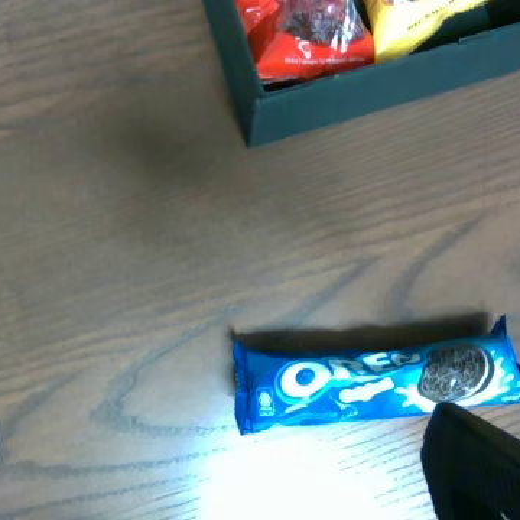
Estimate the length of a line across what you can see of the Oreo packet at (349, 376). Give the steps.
Actual span ≈ 16.6 cm
Edges: (237, 387), (518, 362)
Apparent span = √((518 - 237)² + (387 - 362)²) = 282 px
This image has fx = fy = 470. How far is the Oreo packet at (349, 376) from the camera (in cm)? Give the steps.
Distance = focal length × actual span / apparent span = 470 × 16.6 / 282 = 27.7 cm
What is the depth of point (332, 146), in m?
0.333
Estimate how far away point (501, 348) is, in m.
0.278
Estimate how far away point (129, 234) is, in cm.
33.2
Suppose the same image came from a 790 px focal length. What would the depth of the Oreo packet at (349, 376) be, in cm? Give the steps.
Distance = focal length × actual span / apparent span = 790 × 16.6 / 282 = 46.5 cm
